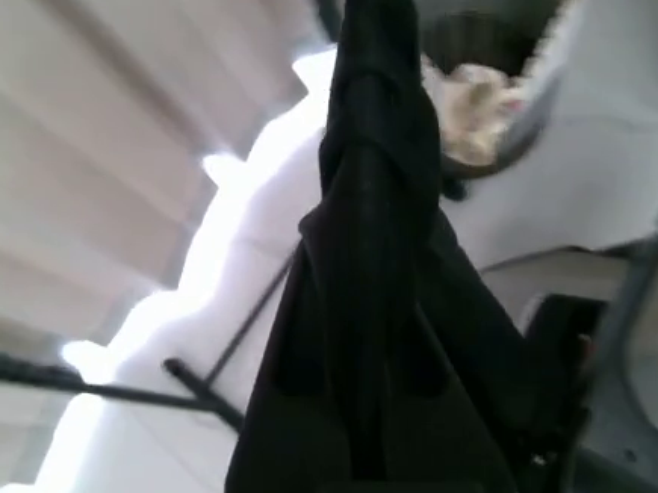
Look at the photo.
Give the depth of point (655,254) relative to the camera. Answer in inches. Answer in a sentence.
The z-distance from the camera to point (655,254) is 12.3 in.
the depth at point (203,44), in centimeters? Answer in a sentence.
The distance between the lens and point (203,44) is 106.8 cm.
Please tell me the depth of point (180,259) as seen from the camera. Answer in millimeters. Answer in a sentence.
From where the picture was taken, point (180,259) is about 1241 mm away.
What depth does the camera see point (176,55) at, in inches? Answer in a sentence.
From the viewpoint of this photo, point (176,55) is 40.5 in away.
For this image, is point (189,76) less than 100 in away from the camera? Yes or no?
yes
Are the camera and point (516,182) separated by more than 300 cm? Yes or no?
no
